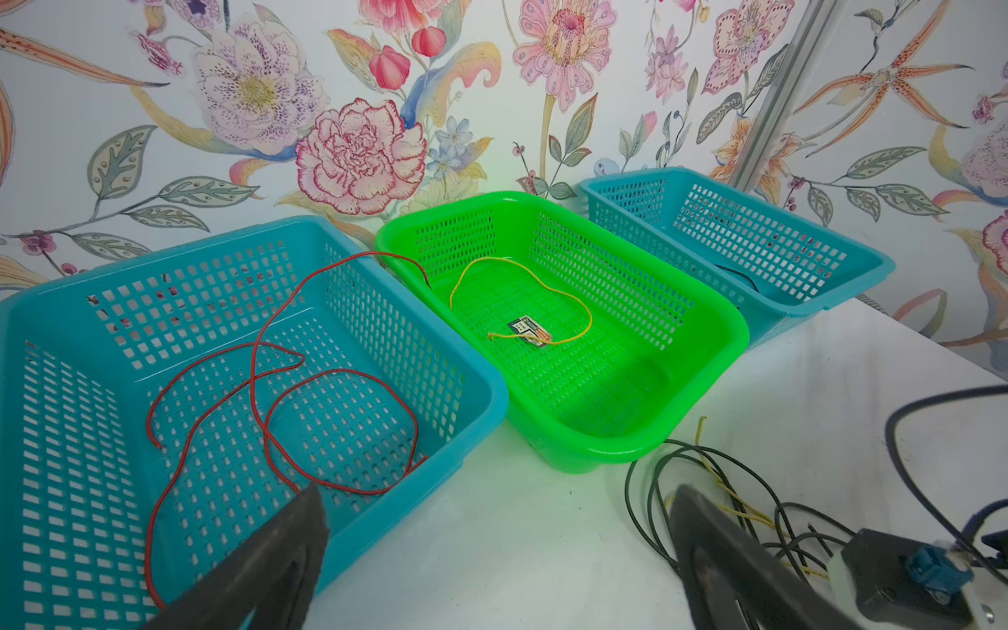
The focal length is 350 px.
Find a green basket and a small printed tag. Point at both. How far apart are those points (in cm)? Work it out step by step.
Green basket: at (604, 392), depth ≈ 38.3 cm
Small printed tag: at (523, 324), depth ≈ 45.3 cm
Offset across the image ≈ 10.6 cm
Depth offset = 45.3 - 38.3 = 7.0 cm
Distance = √(offset across the image² + depth offset²) = √(10.6² + 7.0²) = 12.7 cm
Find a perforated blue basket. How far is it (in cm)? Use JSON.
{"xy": [106, 331], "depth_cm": 32.8}
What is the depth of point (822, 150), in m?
0.64
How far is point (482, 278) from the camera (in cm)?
51.9
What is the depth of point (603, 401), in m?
0.38
